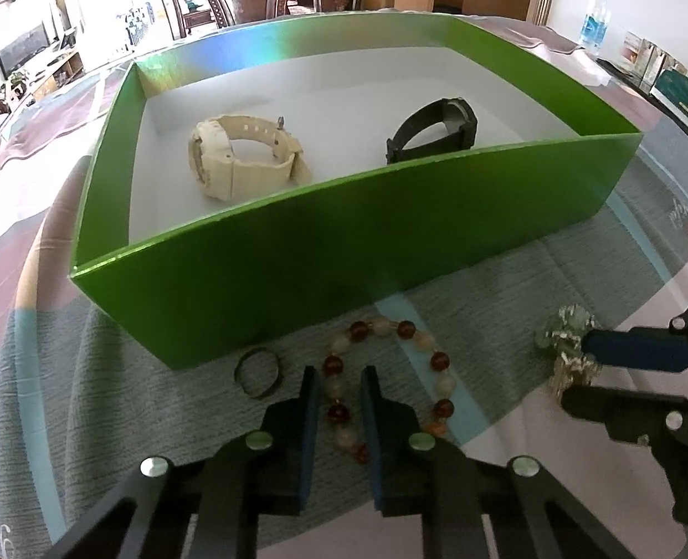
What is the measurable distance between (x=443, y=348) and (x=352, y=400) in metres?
0.044

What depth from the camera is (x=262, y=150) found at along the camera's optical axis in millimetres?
202

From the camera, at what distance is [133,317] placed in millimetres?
90

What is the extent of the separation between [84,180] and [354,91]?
0.225 m

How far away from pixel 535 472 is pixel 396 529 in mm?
61

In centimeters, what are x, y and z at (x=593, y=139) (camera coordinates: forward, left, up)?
(11.2, -11.1, 6.3)

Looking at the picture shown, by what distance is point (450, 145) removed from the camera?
0.191 metres

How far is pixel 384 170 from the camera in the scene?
8.7 cm

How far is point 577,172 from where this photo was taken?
0.422ft

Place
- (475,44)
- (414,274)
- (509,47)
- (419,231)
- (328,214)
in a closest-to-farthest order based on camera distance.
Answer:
(328,214) < (419,231) < (414,274) < (509,47) < (475,44)

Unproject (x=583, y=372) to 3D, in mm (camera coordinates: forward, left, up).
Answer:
(111, -99, -37)

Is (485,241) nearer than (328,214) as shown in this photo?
No

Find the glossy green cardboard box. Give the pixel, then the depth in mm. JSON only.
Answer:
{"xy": [238, 57], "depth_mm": 204}

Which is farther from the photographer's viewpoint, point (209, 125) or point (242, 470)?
point (209, 125)

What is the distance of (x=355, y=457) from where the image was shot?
0.111 m

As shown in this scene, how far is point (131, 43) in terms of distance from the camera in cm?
280.1

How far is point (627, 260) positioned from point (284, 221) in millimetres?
220

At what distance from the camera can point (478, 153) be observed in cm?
9.4
